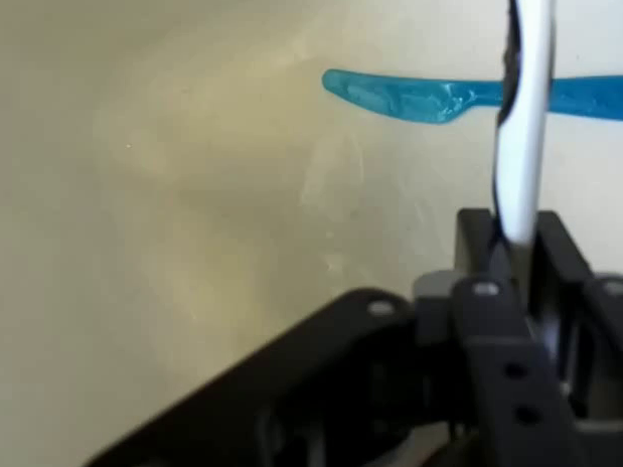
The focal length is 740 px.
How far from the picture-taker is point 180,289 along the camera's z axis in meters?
0.433

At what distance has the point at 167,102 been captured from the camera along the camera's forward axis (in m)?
0.428

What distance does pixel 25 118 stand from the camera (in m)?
0.388

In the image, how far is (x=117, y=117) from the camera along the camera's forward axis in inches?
16.86

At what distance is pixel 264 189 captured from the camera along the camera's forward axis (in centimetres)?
41.4

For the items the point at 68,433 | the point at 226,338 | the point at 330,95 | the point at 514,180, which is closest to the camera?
the point at 514,180

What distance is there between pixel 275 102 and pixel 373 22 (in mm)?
70

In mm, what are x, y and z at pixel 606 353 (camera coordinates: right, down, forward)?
(45, 18, 111)

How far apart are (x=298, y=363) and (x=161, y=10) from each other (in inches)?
12.21

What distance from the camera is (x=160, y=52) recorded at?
0.412 meters

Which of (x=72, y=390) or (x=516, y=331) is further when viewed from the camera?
(x=72, y=390)

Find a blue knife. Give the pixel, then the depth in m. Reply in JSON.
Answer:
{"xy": [418, 99], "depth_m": 0.379}

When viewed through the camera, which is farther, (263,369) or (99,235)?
(99,235)

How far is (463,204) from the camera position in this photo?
14.84 inches

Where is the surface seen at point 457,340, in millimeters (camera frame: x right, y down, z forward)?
(22, 16, 111)

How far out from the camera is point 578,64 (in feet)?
1.150

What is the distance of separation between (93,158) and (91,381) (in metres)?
0.123

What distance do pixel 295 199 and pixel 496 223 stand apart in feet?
0.856
